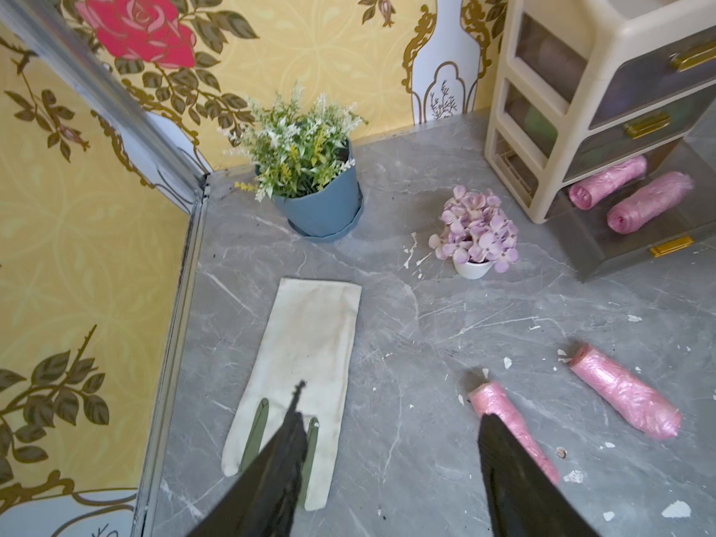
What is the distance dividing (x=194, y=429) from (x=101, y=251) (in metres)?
0.27

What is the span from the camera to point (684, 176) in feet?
1.11

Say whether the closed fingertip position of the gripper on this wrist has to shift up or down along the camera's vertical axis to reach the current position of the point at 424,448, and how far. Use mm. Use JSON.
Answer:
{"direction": "down", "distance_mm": 144}

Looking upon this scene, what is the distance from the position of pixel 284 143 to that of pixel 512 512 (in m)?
0.34

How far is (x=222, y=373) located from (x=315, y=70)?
0.46m

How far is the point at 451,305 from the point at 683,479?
27.8 centimetres

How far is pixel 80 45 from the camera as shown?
0.45 meters

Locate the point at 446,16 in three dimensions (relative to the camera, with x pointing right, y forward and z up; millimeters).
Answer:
(139, 446, 368)

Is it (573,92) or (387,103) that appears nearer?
(573,92)

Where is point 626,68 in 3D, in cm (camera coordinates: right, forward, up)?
(23.1, 23.1, 16.1)

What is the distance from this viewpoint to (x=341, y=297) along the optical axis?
0.44 meters

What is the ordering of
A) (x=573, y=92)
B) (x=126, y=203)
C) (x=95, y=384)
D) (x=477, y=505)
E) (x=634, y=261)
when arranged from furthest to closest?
(x=126, y=203) > (x=95, y=384) > (x=634, y=261) > (x=477, y=505) > (x=573, y=92)

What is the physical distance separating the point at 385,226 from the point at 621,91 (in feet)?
1.05

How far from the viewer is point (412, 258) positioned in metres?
0.45

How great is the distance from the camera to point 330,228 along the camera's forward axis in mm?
462

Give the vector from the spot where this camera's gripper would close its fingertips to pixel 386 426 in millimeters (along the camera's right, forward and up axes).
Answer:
(27, 265, -128)

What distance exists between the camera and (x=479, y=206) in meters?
0.33

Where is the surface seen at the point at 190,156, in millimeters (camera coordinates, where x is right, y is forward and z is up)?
(-323, 620, 207)

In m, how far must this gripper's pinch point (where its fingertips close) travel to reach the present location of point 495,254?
0.29

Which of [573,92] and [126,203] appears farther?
[126,203]

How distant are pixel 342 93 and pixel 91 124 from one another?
0.38m

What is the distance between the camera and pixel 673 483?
27.3 centimetres

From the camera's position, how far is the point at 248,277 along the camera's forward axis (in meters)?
0.50

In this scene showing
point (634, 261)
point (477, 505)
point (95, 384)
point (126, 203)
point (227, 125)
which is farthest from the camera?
point (227, 125)

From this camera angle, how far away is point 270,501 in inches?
2.88

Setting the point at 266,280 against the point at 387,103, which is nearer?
the point at 266,280

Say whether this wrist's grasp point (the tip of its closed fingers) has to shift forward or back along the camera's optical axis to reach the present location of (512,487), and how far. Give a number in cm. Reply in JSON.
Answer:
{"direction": "back", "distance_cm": 2.8}
